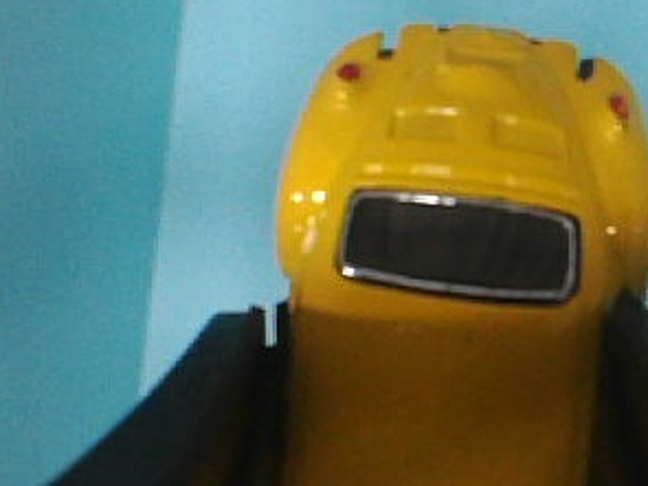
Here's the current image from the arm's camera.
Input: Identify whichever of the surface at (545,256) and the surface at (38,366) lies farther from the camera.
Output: the surface at (38,366)
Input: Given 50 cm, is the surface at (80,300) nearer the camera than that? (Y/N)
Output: Y
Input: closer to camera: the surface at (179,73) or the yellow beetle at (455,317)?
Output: the yellow beetle at (455,317)
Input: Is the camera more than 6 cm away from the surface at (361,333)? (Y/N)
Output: Y
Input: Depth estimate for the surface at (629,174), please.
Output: 12 cm
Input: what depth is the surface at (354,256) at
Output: 11 cm
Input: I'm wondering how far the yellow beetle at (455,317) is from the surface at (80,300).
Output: 16 cm
